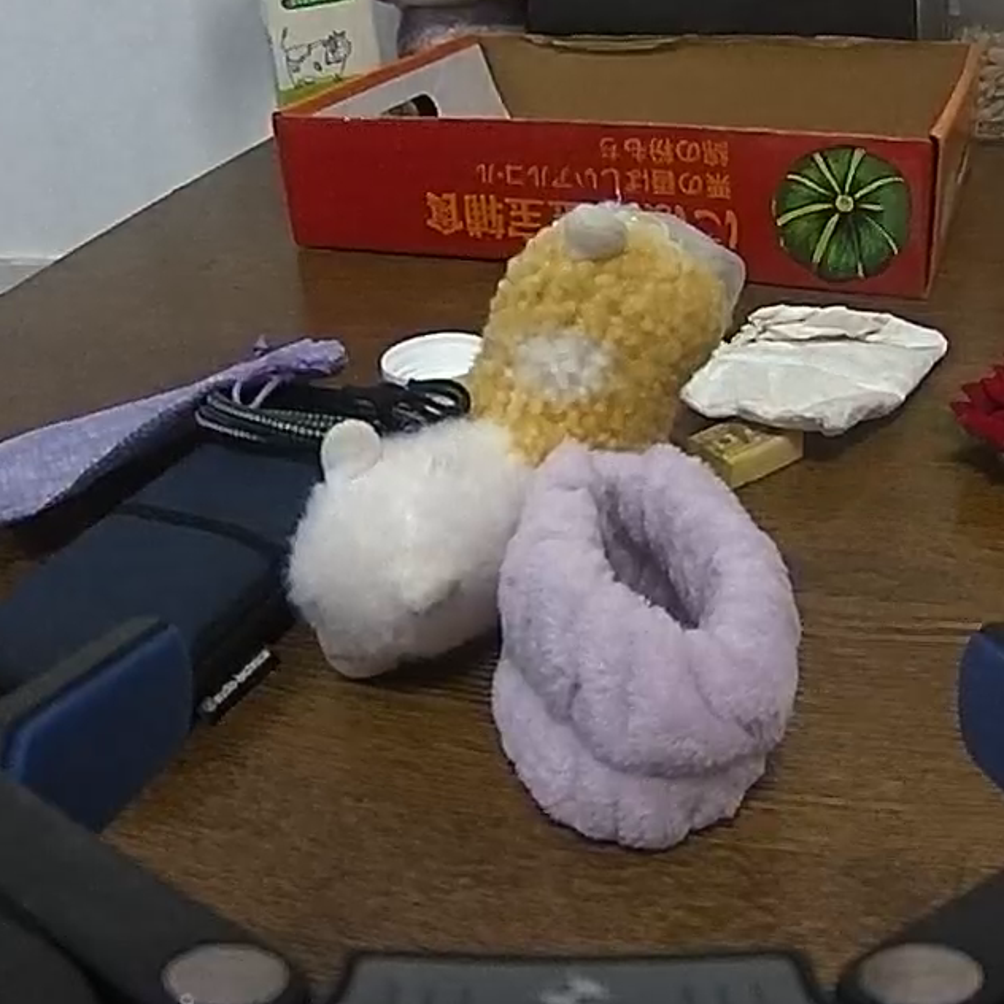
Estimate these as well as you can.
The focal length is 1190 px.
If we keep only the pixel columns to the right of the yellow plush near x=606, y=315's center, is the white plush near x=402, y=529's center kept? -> No.
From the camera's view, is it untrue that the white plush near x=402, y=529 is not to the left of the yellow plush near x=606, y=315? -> Yes.
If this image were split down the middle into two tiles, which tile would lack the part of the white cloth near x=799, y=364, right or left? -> Left.
